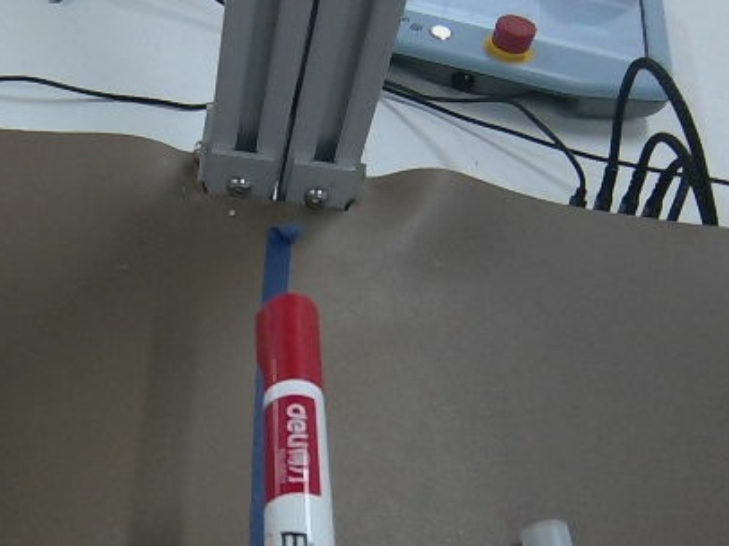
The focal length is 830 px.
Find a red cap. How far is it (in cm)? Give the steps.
Position in the image: (288, 333)
Opposite edges: (257, 339), (318, 339)
Size in pixels = 318 - 257 = 61 px
Physical size: about 1.6 cm
Distance = focal length * physical size / size in pixels = 830 * 1.6 / 61 = 21.8 cm
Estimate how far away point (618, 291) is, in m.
0.358
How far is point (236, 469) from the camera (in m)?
0.280
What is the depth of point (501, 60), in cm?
59.5
